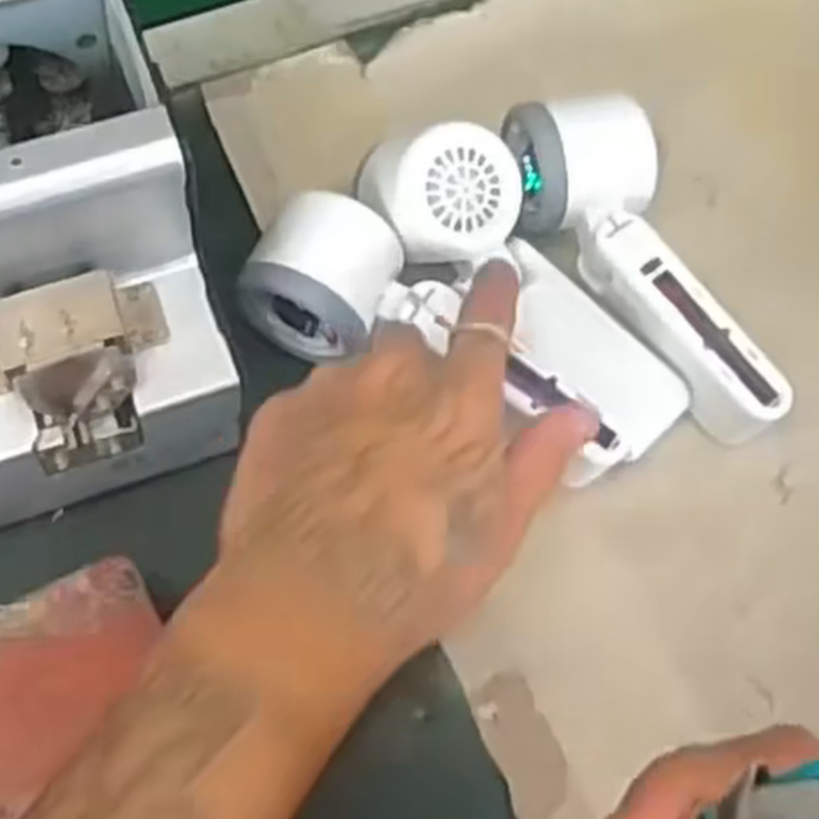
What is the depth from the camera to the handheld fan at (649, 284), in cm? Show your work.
Edge pixels: (545, 101), (728, 443)
Physical span across the line of sight ≈ 16.5 cm
Span in pixels = √((728 − 545)² + (443 − 101)²) = 388 px
Focal length ≈ 1130 px
Depth = focal length × physical span / span in pixels = 1130 × 16.5 / 388 = 48.1 cm
